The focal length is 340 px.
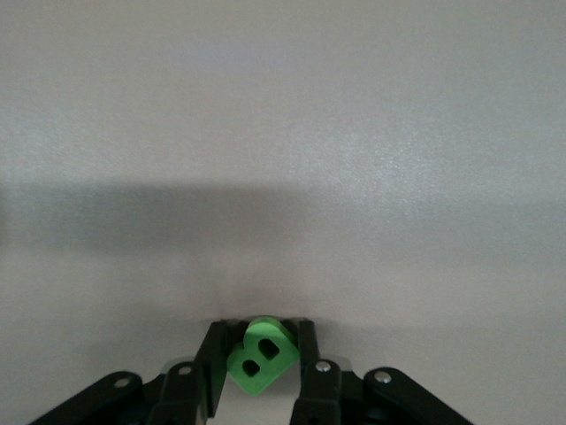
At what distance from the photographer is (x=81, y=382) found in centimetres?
15.9

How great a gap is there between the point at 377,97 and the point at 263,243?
84 millimetres

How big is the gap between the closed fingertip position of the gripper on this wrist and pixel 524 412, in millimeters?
133

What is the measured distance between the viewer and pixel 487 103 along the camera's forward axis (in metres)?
0.156

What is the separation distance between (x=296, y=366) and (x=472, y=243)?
0.101m

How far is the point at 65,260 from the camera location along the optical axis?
0.155m

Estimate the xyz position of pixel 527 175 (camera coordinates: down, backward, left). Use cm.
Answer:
(-1.8, -15.9, -11.4)

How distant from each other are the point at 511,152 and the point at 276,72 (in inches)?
4.52

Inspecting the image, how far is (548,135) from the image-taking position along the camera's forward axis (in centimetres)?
15.8

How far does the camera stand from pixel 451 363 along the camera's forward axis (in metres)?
0.163

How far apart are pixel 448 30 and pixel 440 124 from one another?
0.042 metres

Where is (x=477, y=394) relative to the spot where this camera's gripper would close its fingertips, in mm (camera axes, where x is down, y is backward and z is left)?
(28, 0, -104)

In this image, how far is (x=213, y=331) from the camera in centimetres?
14.5

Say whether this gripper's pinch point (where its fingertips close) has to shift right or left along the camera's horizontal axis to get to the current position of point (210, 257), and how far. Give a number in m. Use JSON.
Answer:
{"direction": "left", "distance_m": 0.023}

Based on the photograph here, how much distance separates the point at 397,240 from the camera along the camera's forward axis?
15.8cm

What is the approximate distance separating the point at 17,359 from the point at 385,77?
0.213 metres

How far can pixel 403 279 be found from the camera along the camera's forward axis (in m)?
0.160

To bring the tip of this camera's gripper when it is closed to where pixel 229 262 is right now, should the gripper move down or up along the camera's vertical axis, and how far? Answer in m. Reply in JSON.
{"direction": "up", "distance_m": 0.037}

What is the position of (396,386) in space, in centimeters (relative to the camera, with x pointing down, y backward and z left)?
(5.2, -10.3, -3.4)

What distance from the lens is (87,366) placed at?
0.158m

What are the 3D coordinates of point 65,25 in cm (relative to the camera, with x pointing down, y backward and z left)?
(-8.3, -14.9, 9.7)

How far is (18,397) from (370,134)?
204 millimetres
